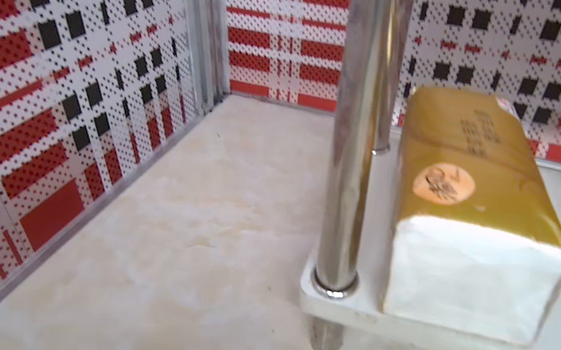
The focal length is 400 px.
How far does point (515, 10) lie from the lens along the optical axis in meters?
0.457

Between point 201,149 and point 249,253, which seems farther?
point 201,149

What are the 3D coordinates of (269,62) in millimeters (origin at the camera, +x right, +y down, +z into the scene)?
(-13, -160, 610)

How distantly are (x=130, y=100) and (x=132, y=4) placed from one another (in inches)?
4.04

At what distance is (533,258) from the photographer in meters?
0.173

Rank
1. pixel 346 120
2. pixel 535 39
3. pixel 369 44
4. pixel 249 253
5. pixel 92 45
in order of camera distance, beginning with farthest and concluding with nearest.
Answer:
pixel 535 39 → pixel 92 45 → pixel 249 253 → pixel 346 120 → pixel 369 44

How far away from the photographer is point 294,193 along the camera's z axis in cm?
42.1

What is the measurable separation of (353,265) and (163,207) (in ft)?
0.751

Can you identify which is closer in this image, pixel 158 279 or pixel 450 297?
pixel 450 297

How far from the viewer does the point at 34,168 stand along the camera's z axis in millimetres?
393

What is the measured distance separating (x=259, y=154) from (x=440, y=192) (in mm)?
301

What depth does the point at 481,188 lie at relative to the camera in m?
0.192

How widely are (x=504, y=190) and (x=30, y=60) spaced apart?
0.388 meters

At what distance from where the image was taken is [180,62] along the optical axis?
0.575m

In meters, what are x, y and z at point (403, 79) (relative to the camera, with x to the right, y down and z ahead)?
(0.177, -0.127, 0.553)

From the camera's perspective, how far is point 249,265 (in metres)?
0.344

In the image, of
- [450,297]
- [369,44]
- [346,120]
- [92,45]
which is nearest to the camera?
[369,44]

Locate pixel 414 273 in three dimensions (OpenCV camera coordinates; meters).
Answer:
(0.070, 0.047, 0.199)

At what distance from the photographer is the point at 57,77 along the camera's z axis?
0.396 m

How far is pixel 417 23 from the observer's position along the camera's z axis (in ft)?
1.662

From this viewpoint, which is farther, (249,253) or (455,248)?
(249,253)

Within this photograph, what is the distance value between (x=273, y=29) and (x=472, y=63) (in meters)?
0.277

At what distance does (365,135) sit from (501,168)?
0.083m
